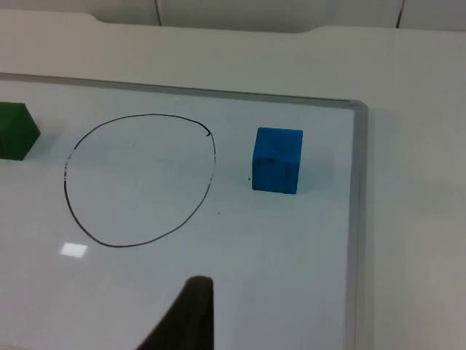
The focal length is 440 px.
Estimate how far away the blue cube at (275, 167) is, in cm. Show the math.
Physical size ≈ 6.9 cm
Edges: (272, 192), (280, 128)
Size in the image = √((280 - 272)² + (192 - 128)²) = 64 px
Depth = focal length · physical size / size in the image = 440 · 6.9 / 64 = 47.4 cm
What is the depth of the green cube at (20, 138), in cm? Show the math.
Physical size ≈ 6.7 cm
Edges: (20, 103), (20, 160)
Size in the image = 160 - 103 = 57 px
Depth = focal length · physical size / size in the image = 440 · 6.7 / 57 = 51.7 cm
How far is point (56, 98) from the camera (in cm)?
61.9
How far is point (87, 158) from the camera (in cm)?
53.5
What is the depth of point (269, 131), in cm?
46.8
